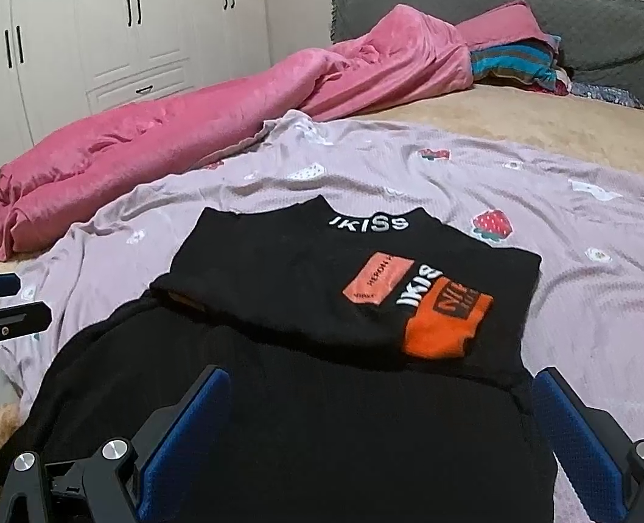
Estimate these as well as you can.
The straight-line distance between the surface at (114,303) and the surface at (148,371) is 5.7 inches.
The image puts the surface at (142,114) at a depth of 35.4 inches.
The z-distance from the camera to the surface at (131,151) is 27.0 inches.
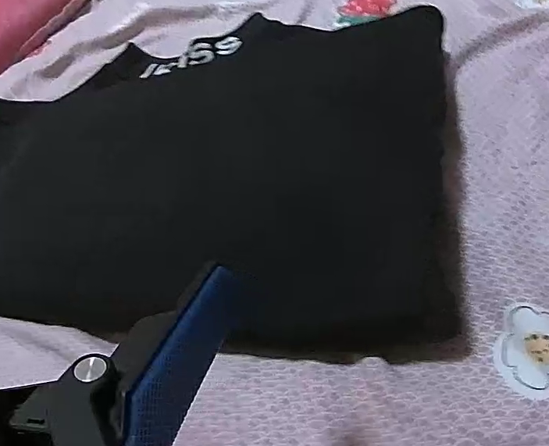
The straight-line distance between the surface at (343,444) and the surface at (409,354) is 1.6 inches.
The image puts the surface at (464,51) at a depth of 10.5 inches.
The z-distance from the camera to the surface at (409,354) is 6.6 inches.
